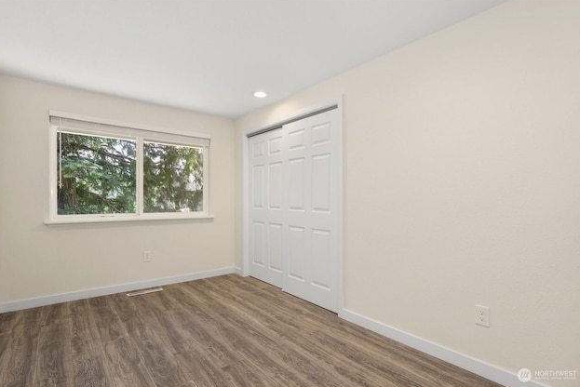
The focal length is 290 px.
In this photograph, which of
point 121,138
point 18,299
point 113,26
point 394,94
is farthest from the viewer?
point 121,138

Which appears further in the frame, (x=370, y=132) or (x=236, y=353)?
(x=370, y=132)

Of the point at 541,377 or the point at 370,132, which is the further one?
the point at 370,132

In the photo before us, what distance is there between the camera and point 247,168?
4180 mm

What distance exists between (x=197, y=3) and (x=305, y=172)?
1.87 m

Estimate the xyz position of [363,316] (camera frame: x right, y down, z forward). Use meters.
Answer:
(0.66, 1.11, 2.57)

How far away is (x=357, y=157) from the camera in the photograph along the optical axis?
2637mm

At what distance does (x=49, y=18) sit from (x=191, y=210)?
104 inches

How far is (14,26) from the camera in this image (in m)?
2.00

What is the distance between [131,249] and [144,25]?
2580 millimetres

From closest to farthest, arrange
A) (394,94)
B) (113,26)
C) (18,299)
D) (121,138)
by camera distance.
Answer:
(113,26) < (394,94) < (18,299) < (121,138)

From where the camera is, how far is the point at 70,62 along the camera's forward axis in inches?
100

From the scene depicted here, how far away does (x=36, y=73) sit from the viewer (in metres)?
2.77

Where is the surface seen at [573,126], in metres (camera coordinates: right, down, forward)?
(1.53, -0.36, 1.55)

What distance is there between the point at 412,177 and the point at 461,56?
891 millimetres

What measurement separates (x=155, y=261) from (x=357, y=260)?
2591 mm

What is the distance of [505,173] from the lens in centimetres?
178

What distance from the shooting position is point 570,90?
61.6 inches

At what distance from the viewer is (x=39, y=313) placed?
9.11ft

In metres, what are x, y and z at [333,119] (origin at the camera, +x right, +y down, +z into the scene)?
(0.44, -0.74, 2.88)

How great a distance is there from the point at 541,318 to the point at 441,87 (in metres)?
1.58

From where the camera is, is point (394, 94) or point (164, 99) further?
point (164, 99)

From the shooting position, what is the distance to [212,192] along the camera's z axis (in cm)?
421
